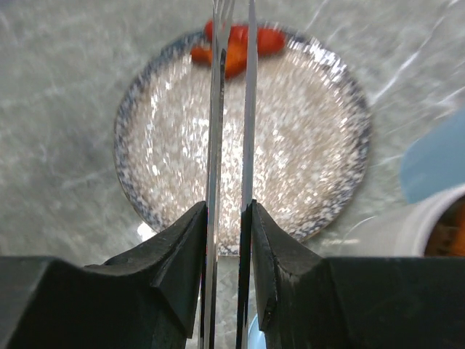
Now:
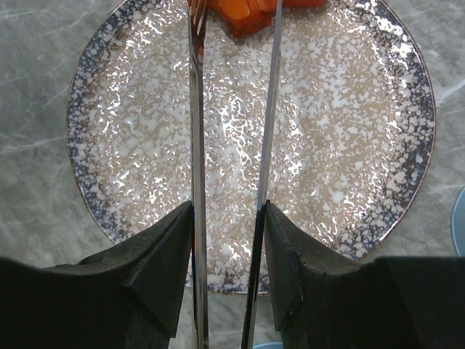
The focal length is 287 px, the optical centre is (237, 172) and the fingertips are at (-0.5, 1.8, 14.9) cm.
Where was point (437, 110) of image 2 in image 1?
[373, 107]
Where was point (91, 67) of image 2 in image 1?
[126, 115]
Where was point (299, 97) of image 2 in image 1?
[276, 113]
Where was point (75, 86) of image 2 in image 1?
[117, 130]
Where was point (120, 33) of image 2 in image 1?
[143, 90]
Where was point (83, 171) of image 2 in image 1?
[129, 188]
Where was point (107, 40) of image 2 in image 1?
[135, 95]
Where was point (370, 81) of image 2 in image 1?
[322, 96]
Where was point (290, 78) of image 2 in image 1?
[267, 102]
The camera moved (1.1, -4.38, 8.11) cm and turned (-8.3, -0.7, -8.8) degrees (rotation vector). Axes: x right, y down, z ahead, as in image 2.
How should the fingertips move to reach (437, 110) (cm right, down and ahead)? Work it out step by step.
In image 1: (373, 107)
Lens distortion: small
Corrected for the turn = (373, 107) rotated by (8.3, 0.7, 8.8) degrees = (395, 84)
Disparity in x = 395 − 437 = -42 px
Pixels from centre = 395 − 237 = 158 px
Depth = (focal length × move right − pixels from centre × move ahead) ÷ disparity = (287 × 1.1 − 158 × 8.11) ÷ (-42) = (315.7 − 1281.38) ÷ (-42) = -965.68 ÷ (-42) = 23.0 cm
Right of the camera ≈ 16.3 cm
Down from the camera ≈ -5.0 cm
From the fingertips = (right, down, depth) − fingertips = (16.3, -5.0, 23.0) − (-0.5, 1.8, 14.9) = (16.8, -6.8, 8.1) cm
Between the fingers? no
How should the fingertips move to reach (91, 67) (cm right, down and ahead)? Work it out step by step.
In image 1: (126, 115)
Lens distortion: small
Corrected for the turn = (126, 115) rotated by (8.3, 0.7, 8.8) degrees = (139, 54)
Disparity in x = 139 − 91 = 48 px
Pixels from centre = 139 − 237 = -98 px
Depth = (focal length × move right − pixels from centre × move ahead) ÷ disparity = (287 × 1.1 − (-98) × 8.11) ÷ 48 = (315.7 − (-794.78)) ÷ 48 = 1110.48 ÷ 48 = 23.1 cm
Right of the camera ≈ -11.9 cm
Down from the camera ≈ -8.6 cm
From the fingertips = (right, down, depth) − fingertips = (-11.9, -8.6, 23.1) − (-0.5, 1.8, 14.9) = (-11.4, -10.4, 8.2) cm
Between the fingers? no
